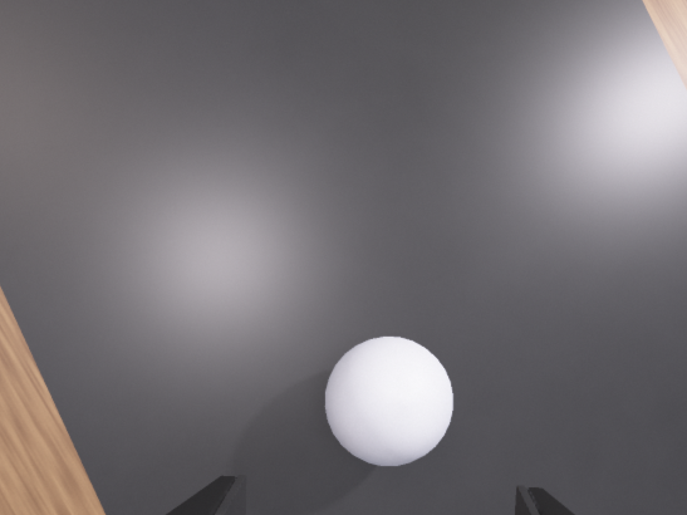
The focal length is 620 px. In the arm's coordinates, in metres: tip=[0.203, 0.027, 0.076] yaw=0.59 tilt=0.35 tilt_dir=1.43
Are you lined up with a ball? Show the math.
Ball: at (388, 401)
Going straight down, the gripper lands at: (324, 455)
Error right in the picture ≈ 0.013 m
Error up in the picture ≈ 0.021 m
Picture right, in the arm's axes = (cos(yaw), sin(yaw)) = (cos(0.59), sin(0.59)) = (0.831, 0.556)
Picture up, in the arm's axes = (-sin(yaw), cos(yaw)) = (-0.556, 0.831)
Move = error right * picture right + error up * picture up = 0.013 * (0.831, 0.556) + 0.021 * (-0.556, 0.831) = (-0.001, 0.025) m
Target = tip + move = (0.203, 0.027) + (-0.001, 0.025) = (0.202, 0.052) m
Length of the move = sqrt((-0.001)^2 + 0.025^2) = 0.025 m
Lined up (within 0.02 m)? 0.025 >= 0.02, so no
